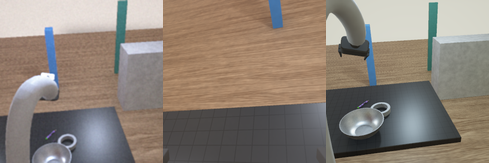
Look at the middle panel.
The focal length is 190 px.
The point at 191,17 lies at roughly 8.4 feet from the camera.
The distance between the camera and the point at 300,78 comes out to 4.6 feet.
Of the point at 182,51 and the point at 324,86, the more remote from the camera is the point at 182,51.
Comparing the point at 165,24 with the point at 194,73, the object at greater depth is the point at 165,24.
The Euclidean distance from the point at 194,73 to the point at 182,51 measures 1.5 feet.
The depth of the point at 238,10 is 7.7 feet.
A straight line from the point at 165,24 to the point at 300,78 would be 7.0 feet long.
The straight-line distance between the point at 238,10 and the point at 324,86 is 5.1 feet.
